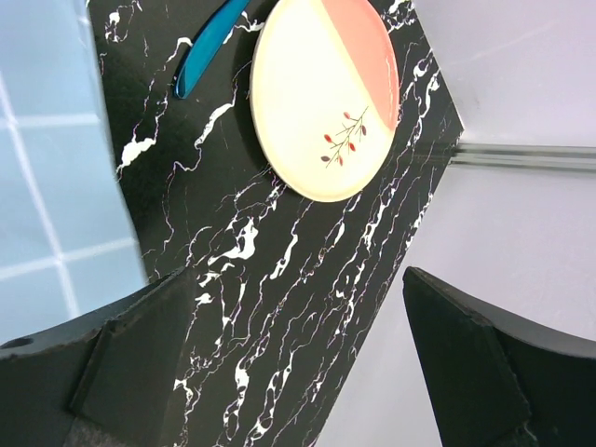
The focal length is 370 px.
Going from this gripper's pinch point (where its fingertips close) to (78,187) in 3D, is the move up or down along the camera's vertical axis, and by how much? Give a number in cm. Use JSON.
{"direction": "up", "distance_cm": 4.6}

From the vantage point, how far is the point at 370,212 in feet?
1.51

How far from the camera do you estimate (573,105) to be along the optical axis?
45.6cm

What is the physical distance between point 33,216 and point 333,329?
1.106 feet

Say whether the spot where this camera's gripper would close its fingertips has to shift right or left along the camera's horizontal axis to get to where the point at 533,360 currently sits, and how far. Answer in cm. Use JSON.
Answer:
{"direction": "right", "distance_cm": 4.5}

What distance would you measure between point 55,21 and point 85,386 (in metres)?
0.23

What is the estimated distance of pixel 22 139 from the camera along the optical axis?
0.21 meters

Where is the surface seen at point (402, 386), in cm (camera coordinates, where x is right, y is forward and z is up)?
(13.7, 49.0, -21.4)

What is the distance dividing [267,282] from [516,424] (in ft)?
1.00

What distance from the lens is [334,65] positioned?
1.189 feet

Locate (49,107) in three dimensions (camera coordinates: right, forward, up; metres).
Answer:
(-0.154, 0.220, 0.073)

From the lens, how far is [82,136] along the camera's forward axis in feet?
0.77

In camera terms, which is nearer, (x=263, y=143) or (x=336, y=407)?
(x=263, y=143)

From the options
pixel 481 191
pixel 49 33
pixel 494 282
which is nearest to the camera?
pixel 49 33

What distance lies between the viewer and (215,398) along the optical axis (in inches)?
13.77

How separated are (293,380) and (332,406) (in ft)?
0.33

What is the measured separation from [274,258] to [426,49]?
13.69 inches

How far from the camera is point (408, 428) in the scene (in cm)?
46.1

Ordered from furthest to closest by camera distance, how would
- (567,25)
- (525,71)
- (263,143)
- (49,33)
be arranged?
(525,71), (567,25), (263,143), (49,33)

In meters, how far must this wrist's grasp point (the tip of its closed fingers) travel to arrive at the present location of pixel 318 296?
0.28

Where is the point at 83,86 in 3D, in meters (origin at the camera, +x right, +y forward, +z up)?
(-0.139, 0.230, 0.090)

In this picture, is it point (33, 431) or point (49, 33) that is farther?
point (49, 33)

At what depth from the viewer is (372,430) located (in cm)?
48.3

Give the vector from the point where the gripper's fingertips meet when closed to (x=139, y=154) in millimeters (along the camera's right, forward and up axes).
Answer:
(-115, 113, 72)

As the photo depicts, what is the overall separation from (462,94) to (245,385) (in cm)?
48.9

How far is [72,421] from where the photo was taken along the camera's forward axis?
0.07 m
